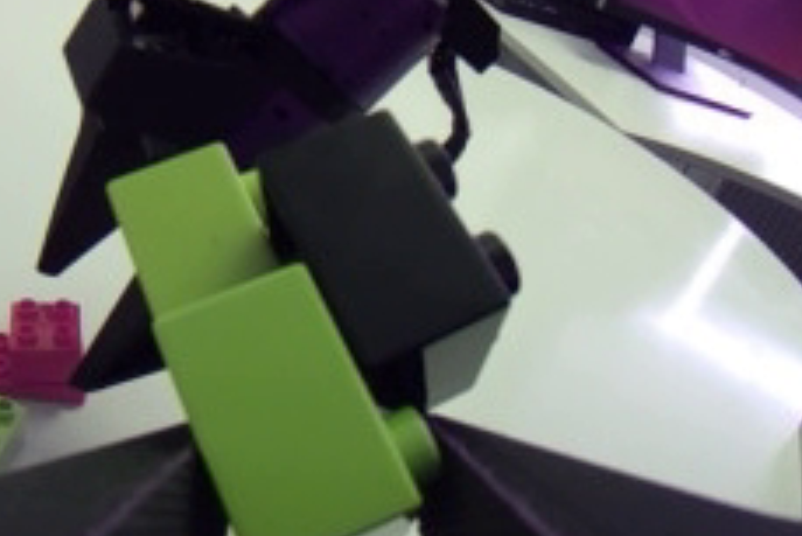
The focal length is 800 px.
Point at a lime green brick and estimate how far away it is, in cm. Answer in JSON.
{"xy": [306, 457], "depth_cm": 8.5}
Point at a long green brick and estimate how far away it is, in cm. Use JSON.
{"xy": [183, 204], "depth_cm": 12.0}
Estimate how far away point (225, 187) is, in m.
0.121
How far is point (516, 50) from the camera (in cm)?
127.0
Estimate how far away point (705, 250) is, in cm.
74.4
